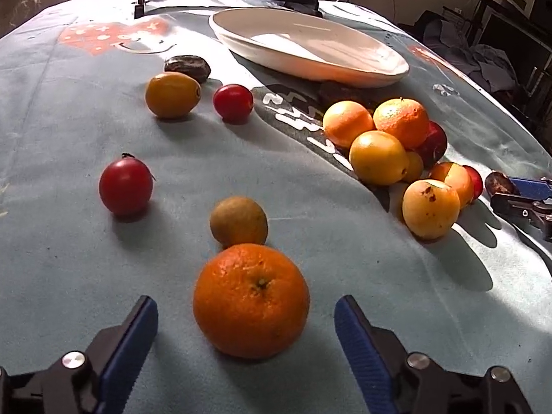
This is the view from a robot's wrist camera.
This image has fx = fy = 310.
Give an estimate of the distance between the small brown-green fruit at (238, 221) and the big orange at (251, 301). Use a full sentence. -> A straight line from the small brown-green fruit at (238, 221) to the big orange at (251, 301) would be 5.0cm long.
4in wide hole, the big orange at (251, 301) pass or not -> Yes.
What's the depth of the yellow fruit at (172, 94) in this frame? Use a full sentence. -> The distance from the camera to the yellow fruit at (172, 94) is 20.8cm.
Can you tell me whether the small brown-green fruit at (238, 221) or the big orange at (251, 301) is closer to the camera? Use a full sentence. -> Between the small brown-green fruit at (238, 221) and the big orange at (251, 301), the one that comes first in depth is the big orange.
